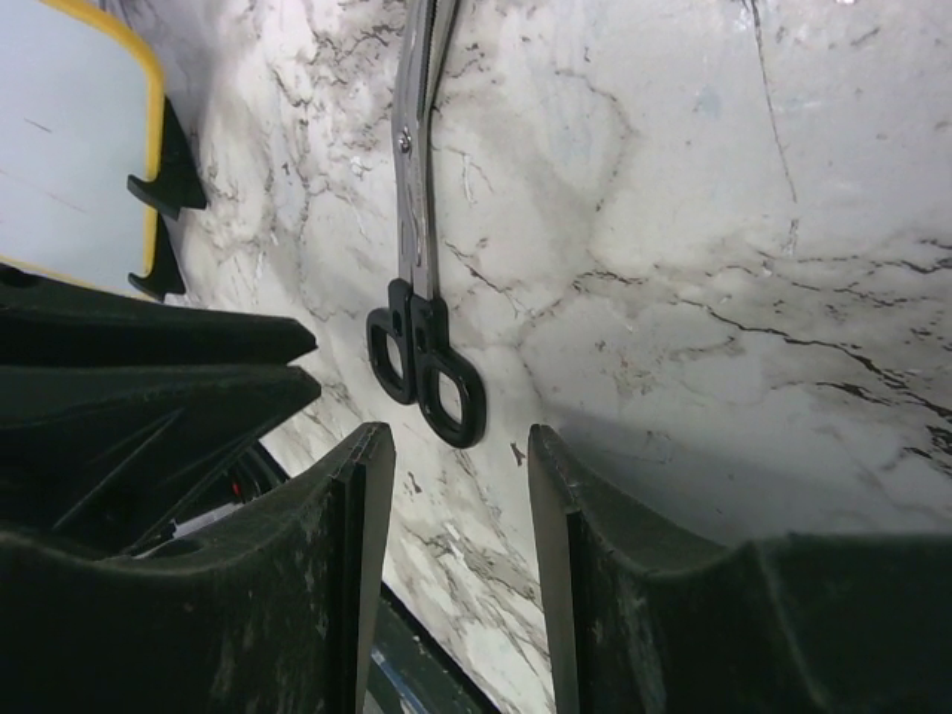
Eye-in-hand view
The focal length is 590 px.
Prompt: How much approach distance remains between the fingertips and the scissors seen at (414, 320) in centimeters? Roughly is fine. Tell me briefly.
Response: The scissors seen at (414, 320): 4 centimeters.

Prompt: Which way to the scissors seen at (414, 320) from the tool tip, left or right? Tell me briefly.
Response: Hmm, left.

